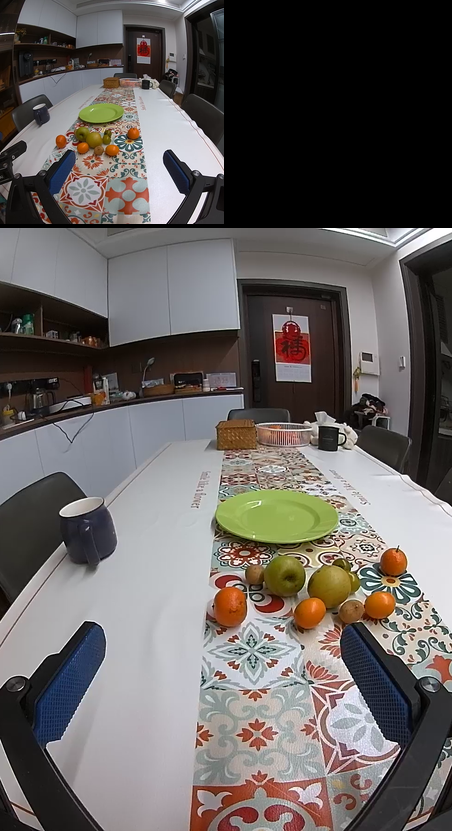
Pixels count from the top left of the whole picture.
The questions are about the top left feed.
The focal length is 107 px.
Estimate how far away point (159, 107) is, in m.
0.599
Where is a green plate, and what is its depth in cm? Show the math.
Position in the image: (101, 113)
Edge pixels: (78, 115), (124, 111)
Size in the image = sqrt((124 - 78)^2 + (115 - 111)^2) = 46 px
Physical size ≈ 21.6 cm
Depth = focal length * physical size / size in the image = 107 * 21.6 / 46 = 50.2 cm
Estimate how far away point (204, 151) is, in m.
0.269
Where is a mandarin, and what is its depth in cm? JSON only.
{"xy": [133, 133], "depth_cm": 33.5}
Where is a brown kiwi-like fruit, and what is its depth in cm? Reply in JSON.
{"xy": [99, 150], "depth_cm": 27.5}
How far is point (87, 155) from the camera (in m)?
0.283
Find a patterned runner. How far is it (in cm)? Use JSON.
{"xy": [128, 189], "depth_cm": 19.1}
